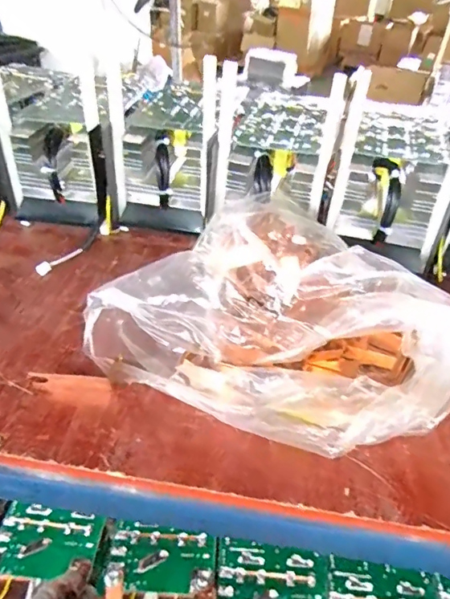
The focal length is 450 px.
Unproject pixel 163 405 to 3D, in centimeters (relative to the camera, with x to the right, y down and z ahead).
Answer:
(-5.4, 9.2, 39.6)

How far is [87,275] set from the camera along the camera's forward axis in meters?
0.538

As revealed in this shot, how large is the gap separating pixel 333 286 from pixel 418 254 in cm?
23.8

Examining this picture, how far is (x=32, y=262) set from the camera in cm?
55.1

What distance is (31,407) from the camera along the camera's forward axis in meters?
0.387

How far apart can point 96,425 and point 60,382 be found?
5.6 cm

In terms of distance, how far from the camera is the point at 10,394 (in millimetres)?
398

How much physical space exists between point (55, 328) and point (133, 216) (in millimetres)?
203

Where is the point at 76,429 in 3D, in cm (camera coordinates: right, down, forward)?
(-12.1, 10.6, 36.9)

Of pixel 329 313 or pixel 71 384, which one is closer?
pixel 329 313

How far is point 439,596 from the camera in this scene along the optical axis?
1.694ft

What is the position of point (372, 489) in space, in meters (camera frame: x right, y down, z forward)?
(0.109, 0.141, 0.336)

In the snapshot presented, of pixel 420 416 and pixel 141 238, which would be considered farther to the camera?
pixel 141 238

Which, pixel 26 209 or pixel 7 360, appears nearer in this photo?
pixel 7 360

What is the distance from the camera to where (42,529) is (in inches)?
22.25

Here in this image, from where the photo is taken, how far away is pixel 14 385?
0.408 meters

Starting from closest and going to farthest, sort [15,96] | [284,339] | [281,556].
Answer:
[284,339] → [281,556] → [15,96]

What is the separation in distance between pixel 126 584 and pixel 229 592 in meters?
0.118

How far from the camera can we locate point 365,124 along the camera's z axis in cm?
58.7

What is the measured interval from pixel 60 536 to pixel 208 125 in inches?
20.63

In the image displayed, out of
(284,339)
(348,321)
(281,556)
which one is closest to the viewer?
(348,321)

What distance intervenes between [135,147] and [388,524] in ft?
1.544

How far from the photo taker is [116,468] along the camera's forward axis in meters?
0.347
